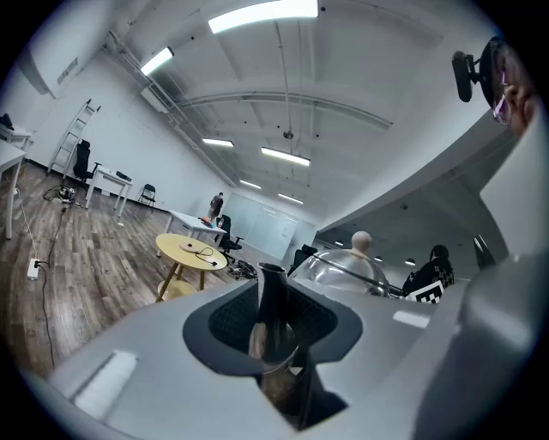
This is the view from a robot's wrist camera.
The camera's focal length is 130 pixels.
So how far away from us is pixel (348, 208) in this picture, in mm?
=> Approximately 3061 millimetres.
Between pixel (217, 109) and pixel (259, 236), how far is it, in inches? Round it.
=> Straight line: 216 inches.
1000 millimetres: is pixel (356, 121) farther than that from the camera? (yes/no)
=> yes
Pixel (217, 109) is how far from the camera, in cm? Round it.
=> 301 centimetres from the camera.
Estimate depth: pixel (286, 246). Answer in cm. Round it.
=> 628 centimetres.
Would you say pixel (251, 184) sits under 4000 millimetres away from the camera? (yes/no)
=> no
